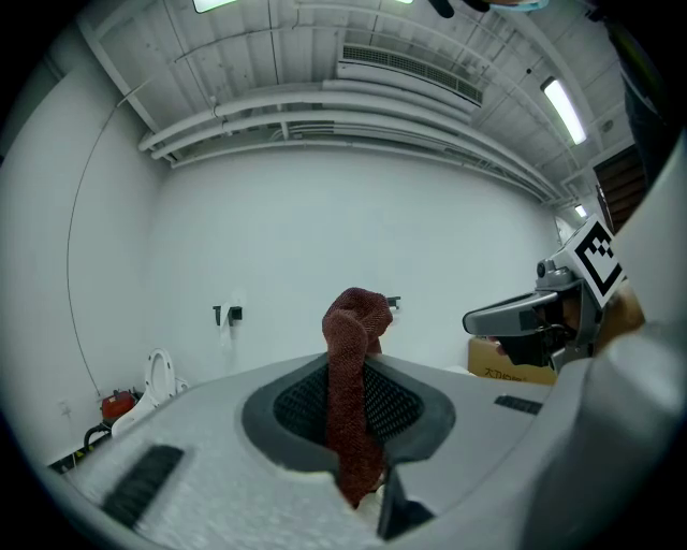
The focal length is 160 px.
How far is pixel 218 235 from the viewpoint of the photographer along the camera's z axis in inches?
43.27

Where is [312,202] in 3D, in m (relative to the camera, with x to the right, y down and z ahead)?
(-0.243, -0.573, 1.226)

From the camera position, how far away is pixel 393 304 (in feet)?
3.604

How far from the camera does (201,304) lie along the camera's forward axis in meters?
1.009

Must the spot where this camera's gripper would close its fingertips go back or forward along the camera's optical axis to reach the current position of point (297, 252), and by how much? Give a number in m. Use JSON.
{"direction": "forward", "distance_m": 1.045}

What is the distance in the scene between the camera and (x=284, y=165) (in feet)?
4.107

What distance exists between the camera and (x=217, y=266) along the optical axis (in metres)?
1.067

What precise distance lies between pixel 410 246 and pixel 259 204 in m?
1.285

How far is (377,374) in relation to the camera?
0.082m

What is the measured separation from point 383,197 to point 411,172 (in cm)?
48.9

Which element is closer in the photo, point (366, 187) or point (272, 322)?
point (272, 322)

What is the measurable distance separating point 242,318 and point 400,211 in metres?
1.529

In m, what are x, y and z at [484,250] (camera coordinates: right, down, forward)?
(1.483, -0.241, 1.376)

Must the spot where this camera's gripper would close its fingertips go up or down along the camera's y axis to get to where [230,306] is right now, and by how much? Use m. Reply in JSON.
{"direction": "down", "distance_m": 0.167}

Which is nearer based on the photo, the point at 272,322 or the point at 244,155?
the point at 272,322

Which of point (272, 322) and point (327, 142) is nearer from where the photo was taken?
point (272, 322)

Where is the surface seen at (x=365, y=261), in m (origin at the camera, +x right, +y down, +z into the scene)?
(0.167, -0.092, 1.205)

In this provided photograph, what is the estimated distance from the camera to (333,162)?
130.8cm

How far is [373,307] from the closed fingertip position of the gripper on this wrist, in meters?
0.032

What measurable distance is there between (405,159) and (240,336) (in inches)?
86.05

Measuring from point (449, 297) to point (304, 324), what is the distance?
3.967ft

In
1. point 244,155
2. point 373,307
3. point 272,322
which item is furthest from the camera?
point 244,155

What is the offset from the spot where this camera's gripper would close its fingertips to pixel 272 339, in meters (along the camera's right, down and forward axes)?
(-0.511, 0.416, 0.937)

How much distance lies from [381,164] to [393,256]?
918mm

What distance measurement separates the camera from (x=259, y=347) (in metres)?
1.028

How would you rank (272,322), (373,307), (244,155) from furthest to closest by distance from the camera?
(244,155)
(272,322)
(373,307)

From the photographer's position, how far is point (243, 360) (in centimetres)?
99.6
